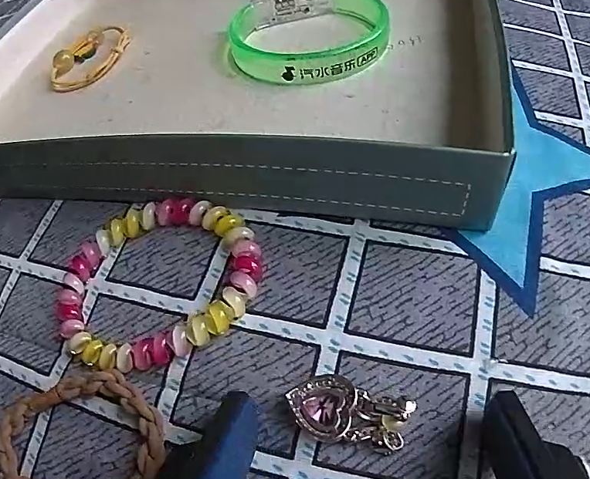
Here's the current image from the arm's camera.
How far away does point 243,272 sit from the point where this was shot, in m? About 0.142 m.
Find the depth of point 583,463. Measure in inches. About 4.0 in from the camera.
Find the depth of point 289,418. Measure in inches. About 4.8 in from the camera.
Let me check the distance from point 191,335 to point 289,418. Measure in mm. Somewhere around 36 mm.
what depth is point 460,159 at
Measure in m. Around 0.125 m.
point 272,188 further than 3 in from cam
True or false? true
